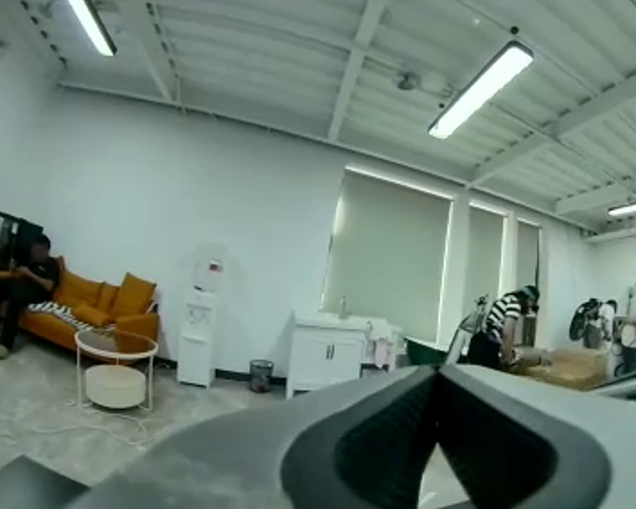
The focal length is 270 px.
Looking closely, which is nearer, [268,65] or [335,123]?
[268,65]

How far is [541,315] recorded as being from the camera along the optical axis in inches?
121.37

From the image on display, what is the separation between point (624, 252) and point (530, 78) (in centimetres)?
390.3

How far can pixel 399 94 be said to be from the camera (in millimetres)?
2032

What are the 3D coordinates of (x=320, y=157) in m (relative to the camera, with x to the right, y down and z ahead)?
(-0.009, -1.092, 3.026)

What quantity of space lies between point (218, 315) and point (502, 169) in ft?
10.889

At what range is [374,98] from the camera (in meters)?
2.188

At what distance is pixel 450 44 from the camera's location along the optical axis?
1.342 metres

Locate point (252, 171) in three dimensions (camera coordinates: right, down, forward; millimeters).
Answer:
(-724, -856, 2935)

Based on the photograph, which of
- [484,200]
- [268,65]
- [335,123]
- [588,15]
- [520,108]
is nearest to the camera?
[588,15]

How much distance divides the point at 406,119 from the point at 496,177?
5.229 ft

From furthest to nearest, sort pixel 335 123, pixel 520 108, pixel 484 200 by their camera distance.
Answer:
1. pixel 484 200
2. pixel 335 123
3. pixel 520 108

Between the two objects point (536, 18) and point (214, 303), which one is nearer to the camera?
point (536, 18)

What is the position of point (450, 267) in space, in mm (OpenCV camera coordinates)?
(1613, 186, 3078)

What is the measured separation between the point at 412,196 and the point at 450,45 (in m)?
1.947

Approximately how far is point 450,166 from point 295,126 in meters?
1.869

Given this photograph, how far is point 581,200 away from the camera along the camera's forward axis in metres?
2.443

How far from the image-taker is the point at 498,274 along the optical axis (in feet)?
10.376

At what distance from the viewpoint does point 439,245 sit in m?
3.118

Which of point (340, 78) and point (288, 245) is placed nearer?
point (340, 78)

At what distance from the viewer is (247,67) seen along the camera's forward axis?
2.231 meters

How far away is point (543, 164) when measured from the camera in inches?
86.48

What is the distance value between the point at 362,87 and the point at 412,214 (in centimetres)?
162.9
